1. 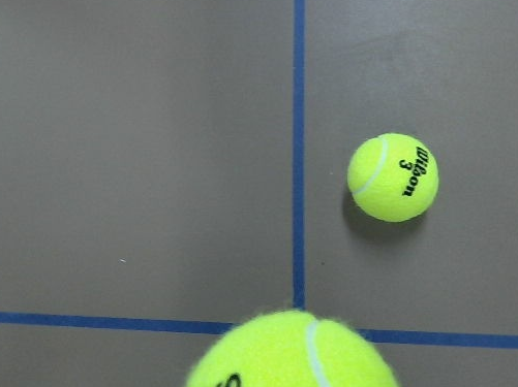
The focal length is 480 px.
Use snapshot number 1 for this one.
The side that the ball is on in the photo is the right.
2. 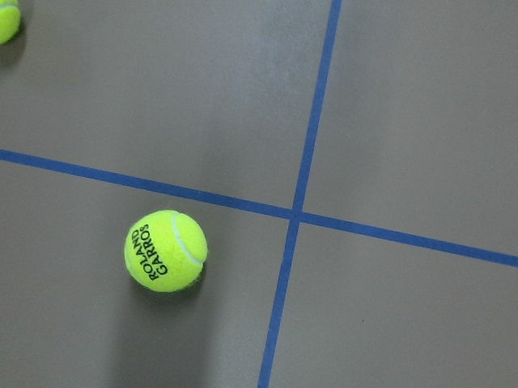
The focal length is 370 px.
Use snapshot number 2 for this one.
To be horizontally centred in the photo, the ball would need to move right.
